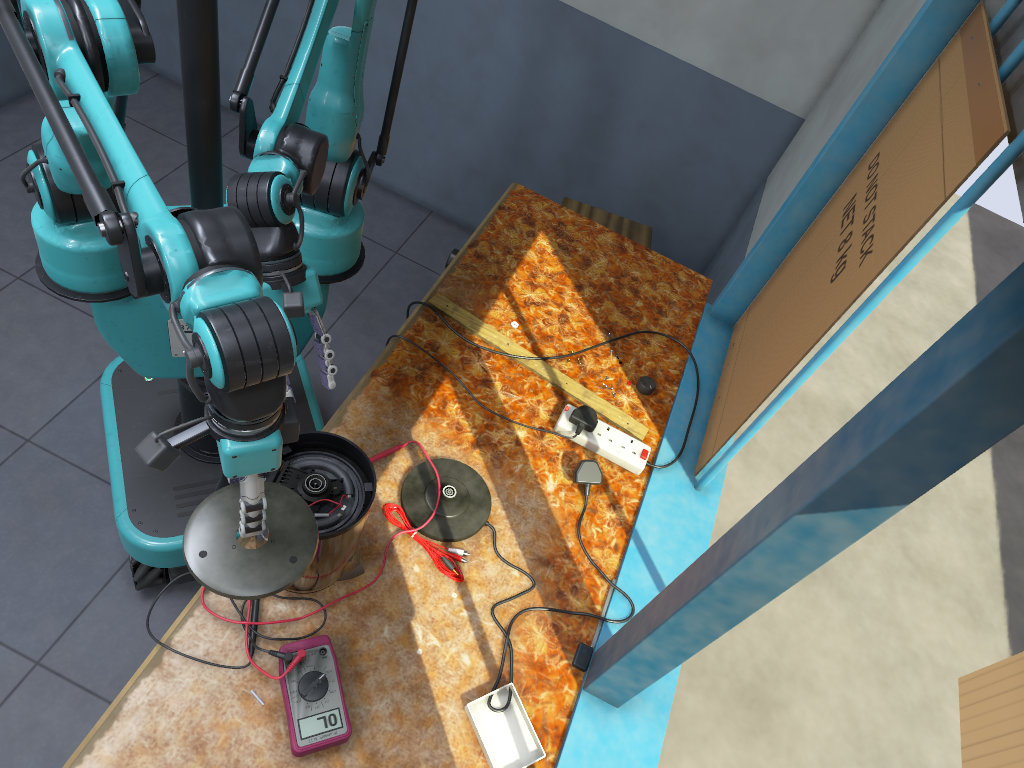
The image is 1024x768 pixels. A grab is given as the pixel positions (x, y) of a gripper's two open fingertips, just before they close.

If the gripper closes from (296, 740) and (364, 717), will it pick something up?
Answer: No

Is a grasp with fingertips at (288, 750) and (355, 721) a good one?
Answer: No

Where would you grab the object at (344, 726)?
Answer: [[276, 705], [347, 684]]

